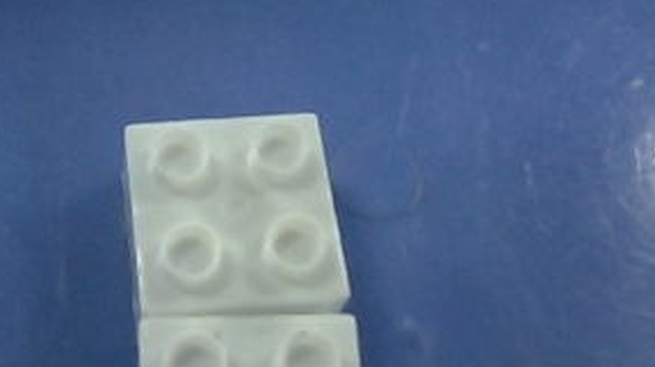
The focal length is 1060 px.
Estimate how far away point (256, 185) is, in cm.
16.6
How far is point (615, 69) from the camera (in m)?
0.206
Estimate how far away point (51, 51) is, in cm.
20.1
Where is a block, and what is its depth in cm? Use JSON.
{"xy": [231, 213], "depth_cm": 16.3}
